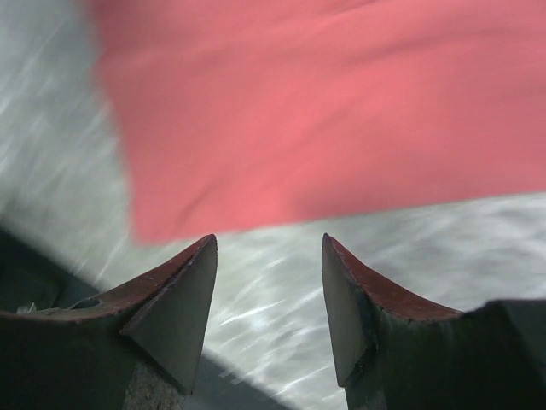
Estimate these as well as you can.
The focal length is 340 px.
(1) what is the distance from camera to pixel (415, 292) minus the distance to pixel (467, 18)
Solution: That's about 3.7 cm.
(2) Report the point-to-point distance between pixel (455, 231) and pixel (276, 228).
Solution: They're about 12.3 cm apart.
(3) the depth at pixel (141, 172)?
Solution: Pixel (141, 172) sits about 24.7 cm away.
